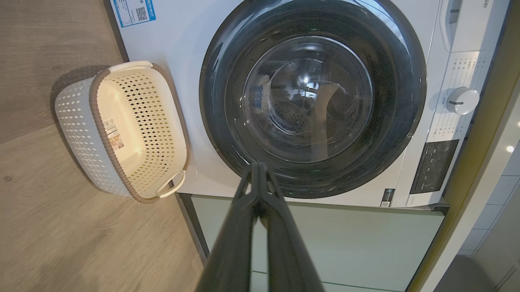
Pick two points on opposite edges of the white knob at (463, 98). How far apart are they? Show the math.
True size ≈ 5.3 cm
Opposite edges: (458, 114), (467, 87)
Size in the image = sqrt((467 - 458)^2 + (114 - 87)^2) = 28 px
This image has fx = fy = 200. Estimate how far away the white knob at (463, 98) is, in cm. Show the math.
Distance = focal length * true size / size in the image = 200 * 5.3 / 28 = 37.9 cm
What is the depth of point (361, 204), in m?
0.524
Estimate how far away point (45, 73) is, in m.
0.355
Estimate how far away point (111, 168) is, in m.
0.361
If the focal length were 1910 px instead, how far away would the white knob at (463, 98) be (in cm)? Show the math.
Distance = focal length * true size / size in the image = 1910 * 5.3 / 28 = 361.5 cm
